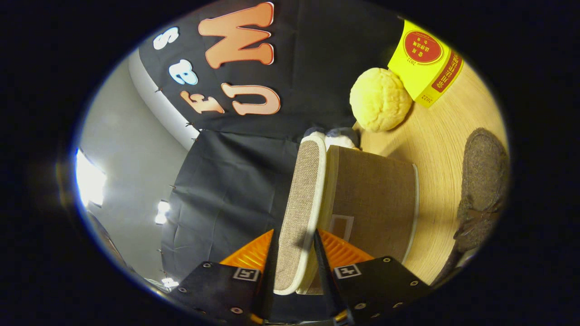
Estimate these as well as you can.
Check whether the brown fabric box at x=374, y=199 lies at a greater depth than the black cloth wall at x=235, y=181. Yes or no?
No.
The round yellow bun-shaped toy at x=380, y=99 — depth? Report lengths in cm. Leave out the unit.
20.6
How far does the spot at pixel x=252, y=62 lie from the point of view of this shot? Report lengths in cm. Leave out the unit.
41.1
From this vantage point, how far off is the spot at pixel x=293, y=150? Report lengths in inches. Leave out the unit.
40.4
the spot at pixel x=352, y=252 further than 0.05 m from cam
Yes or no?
Yes.
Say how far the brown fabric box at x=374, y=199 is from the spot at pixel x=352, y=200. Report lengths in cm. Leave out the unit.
3.3
